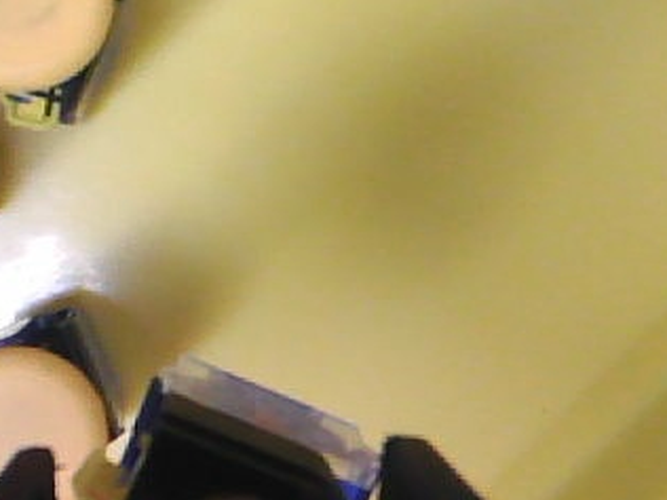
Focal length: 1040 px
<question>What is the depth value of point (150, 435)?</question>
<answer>11.6 centimetres</answer>
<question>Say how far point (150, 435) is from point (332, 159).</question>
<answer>19.2 centimetres</answer>
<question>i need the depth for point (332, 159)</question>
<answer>30.1 centimetres</answer>
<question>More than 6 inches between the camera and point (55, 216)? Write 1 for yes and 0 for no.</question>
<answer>1</answer>
